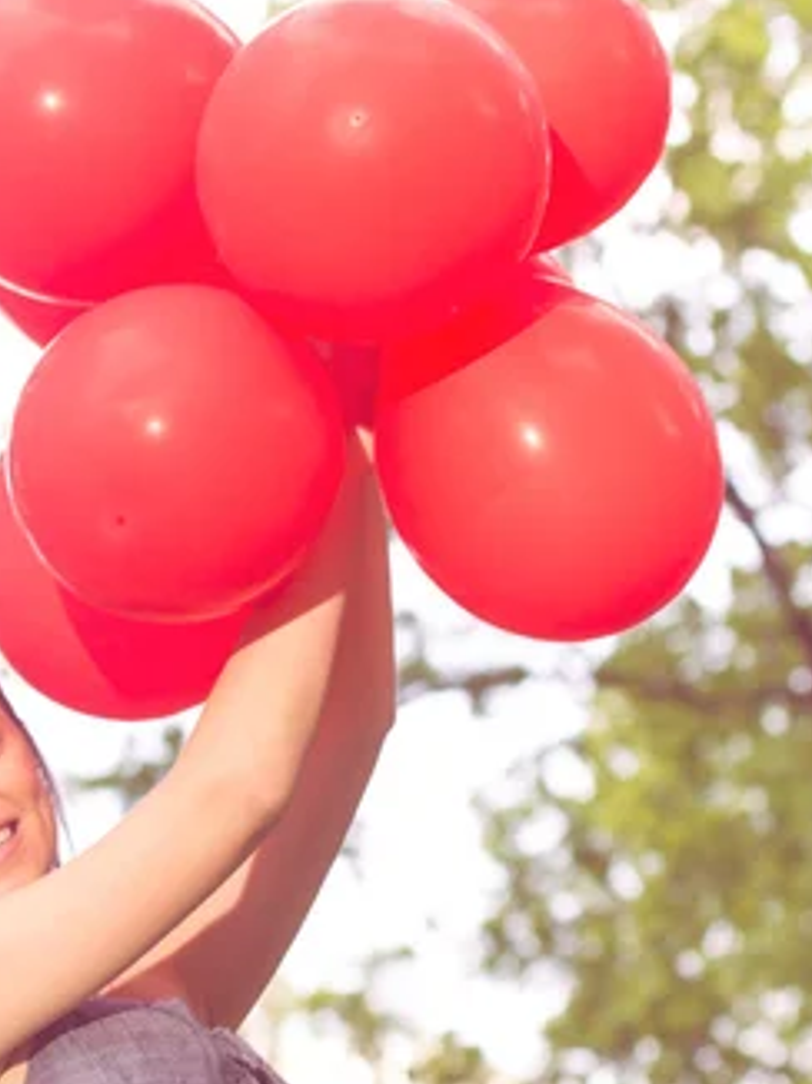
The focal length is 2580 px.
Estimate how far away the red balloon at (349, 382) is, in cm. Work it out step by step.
Opposite edges: (352, 348), (352, 429)
True span ~ 8.3 cm
Span in the image = 429 - 348 = 81 px
Depth = focal length * true span / span in the image = 2580 * 8.3 / 81 = 264.4 cm
